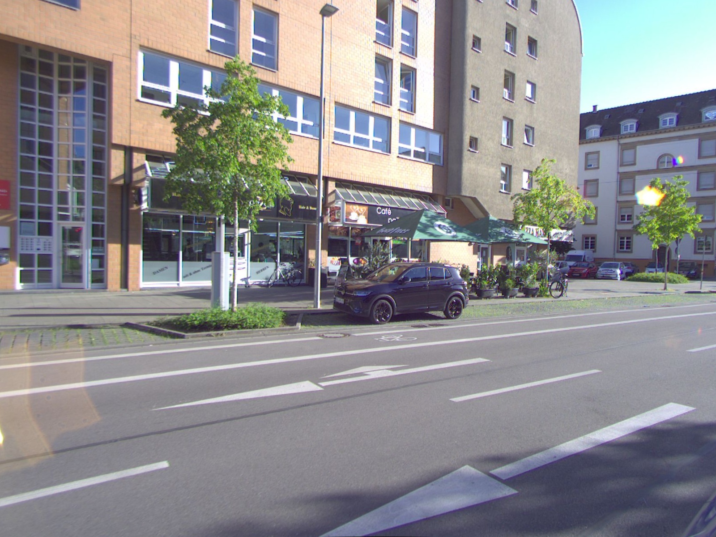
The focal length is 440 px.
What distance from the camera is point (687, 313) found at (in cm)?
1390

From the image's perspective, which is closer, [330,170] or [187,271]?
[187,271]

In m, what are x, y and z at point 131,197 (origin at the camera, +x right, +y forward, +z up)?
(-7.79, 15.72, 2.37)

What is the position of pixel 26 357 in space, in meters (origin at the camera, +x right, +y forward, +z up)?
(-5.37, 7.50, -1.39)

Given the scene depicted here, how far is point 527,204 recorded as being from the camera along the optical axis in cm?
1956

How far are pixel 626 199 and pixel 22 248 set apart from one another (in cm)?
5350

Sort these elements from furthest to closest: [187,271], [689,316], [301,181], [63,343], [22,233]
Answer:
[301,181] → [187,271] → [22,233] → [689,316] → [63,343]

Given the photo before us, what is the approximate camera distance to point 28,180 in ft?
52.8

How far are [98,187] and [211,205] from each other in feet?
30.2

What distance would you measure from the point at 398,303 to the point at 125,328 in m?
6.46

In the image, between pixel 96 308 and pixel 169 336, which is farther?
pixel 96 308

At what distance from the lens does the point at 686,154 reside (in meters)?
44.6

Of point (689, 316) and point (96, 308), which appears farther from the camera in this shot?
point (689, 316)

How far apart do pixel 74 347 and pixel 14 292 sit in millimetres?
7896

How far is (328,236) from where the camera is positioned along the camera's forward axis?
25485 millimetres

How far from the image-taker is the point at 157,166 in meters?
15.6

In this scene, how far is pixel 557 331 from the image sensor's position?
10.2 meters

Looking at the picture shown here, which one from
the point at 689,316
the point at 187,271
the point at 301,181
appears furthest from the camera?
the point at 301,181

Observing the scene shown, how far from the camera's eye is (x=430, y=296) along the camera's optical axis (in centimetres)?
1246

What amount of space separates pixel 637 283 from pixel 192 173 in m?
26.8

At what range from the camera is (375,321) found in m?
11.7

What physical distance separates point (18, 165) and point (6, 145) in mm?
637

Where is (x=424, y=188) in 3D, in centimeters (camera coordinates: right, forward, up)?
(349, 2316, 405)
